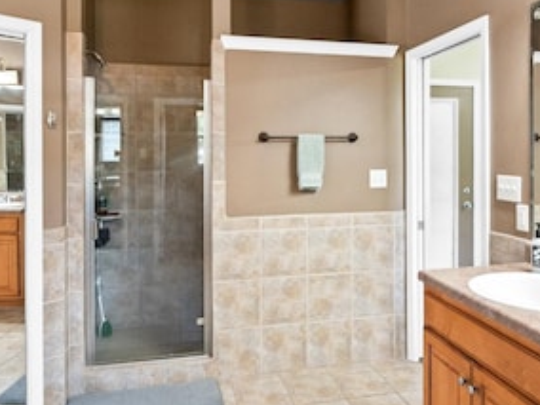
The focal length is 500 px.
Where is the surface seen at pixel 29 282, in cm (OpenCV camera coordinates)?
(-123, 39, 268)

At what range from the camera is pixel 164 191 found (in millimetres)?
3525

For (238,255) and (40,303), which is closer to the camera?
(40,303)

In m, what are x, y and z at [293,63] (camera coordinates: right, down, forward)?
(0.16, -0.92, 3.15)

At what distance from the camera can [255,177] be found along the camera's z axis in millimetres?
3169

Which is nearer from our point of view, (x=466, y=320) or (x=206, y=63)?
(x=466, y=320)

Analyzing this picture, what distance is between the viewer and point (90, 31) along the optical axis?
11.4ft

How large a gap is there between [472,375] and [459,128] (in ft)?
9.94

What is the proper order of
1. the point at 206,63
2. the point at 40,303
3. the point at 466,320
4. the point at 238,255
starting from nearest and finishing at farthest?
the point at 466,320 < the point at 40,303 < the point at 238,255 < the point at 206,63

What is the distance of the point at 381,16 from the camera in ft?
10.8

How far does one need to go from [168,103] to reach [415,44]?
174 centimetres

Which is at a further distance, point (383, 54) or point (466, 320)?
point (383, 54)

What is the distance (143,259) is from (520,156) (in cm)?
249

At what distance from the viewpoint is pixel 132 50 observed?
12.4 ft

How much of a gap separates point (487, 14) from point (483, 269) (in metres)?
1.24

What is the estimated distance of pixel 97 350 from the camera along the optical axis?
325 cm

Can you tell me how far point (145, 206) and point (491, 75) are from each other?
2380 millimetres

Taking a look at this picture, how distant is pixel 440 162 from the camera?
426 cm

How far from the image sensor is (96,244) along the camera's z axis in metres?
3.26

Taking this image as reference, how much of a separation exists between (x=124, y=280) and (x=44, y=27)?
1692mm

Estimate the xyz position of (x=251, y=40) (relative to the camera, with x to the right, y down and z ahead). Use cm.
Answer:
(-11, -102, 302)

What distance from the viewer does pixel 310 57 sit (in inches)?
125

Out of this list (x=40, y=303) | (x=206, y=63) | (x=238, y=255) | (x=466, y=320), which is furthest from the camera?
(x=206, y=63)
